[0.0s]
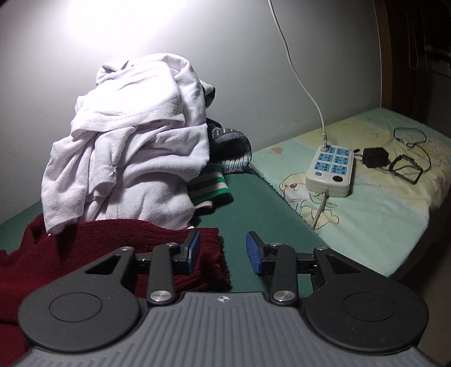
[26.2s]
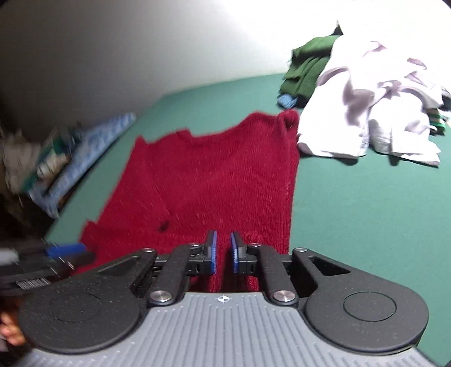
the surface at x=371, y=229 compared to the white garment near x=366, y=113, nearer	the surface at x=371, y=229
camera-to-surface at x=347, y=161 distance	9.2 inches
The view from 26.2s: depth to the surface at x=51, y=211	17.4 inches
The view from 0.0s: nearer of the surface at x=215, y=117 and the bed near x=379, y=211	the bed near x=379, y=211
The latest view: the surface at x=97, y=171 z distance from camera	17.1 inches
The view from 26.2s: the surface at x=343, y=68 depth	9.5 inches
